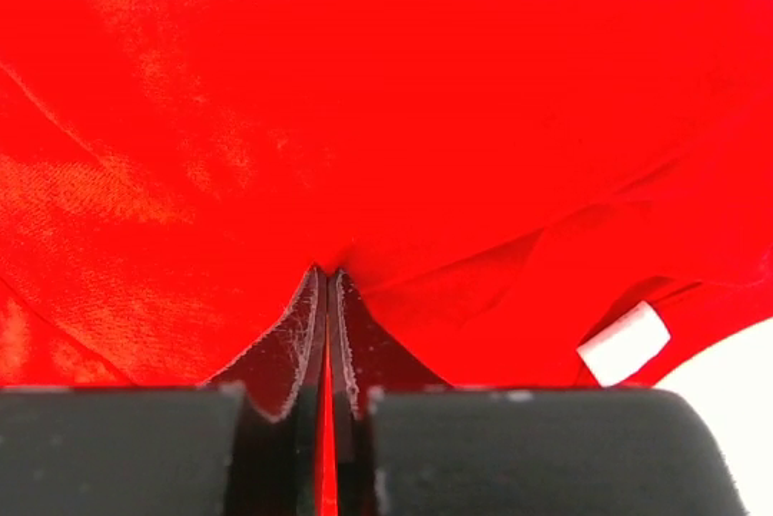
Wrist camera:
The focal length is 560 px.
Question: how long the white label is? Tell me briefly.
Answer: Somewhere around 2.6 centimetres.

